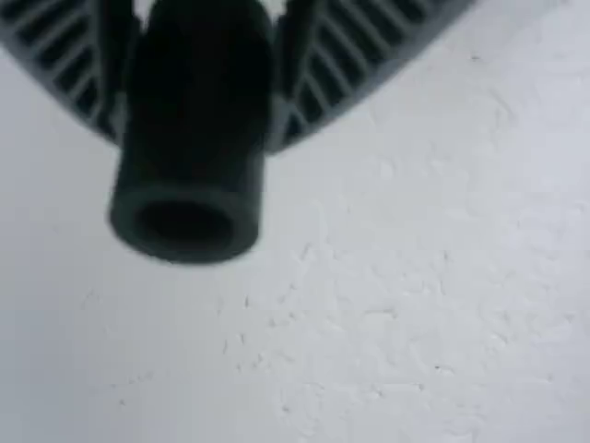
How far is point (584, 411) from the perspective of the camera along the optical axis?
0.248 m

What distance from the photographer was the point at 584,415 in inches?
9.73

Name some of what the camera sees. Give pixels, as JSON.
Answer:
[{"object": "black hollow sleeve", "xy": [189, 138]}]
